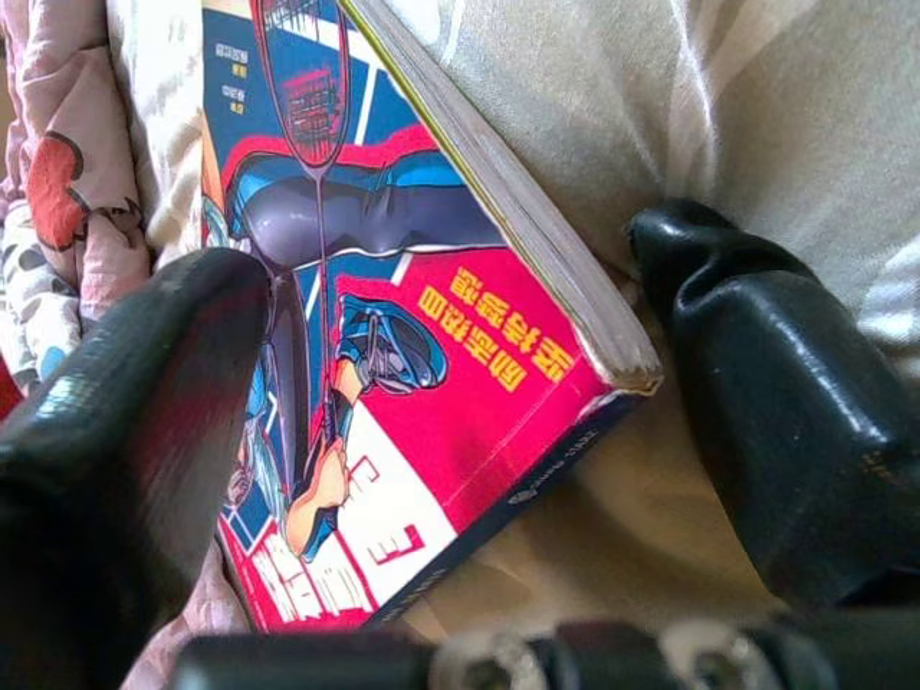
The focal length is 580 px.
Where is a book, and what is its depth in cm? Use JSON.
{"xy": [454, 348], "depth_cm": 9.9}
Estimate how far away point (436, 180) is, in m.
0.09
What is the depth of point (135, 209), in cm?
47.6
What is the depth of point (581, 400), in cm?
7.6
